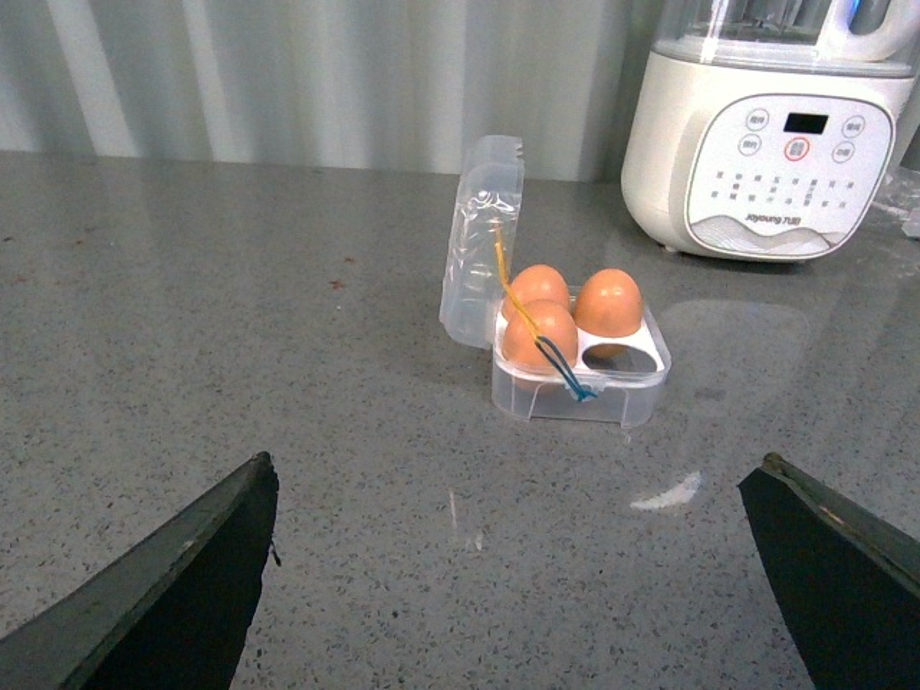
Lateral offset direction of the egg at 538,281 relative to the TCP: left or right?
right

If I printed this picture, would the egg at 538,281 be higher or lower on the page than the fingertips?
higher

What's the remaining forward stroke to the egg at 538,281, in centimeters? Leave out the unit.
24.6

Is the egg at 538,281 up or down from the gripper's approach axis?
down

